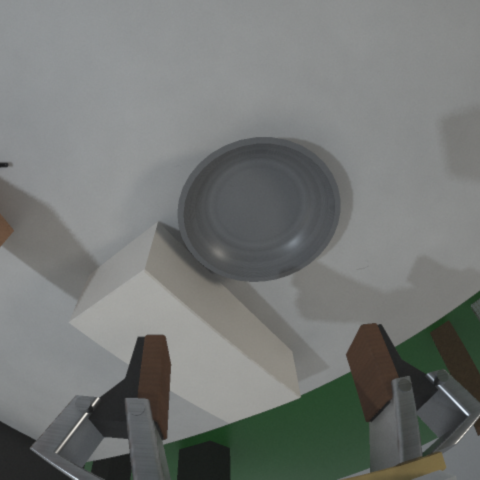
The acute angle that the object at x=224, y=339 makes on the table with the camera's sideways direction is 54 degrees.
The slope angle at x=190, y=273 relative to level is 90 degrees.
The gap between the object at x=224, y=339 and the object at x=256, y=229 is 0.8 cm.
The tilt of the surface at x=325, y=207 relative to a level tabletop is 51 degrees.
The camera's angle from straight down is 34 degrees.
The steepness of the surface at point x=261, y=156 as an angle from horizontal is 34 degrees.
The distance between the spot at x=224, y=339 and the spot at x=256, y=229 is 6.2 cm.
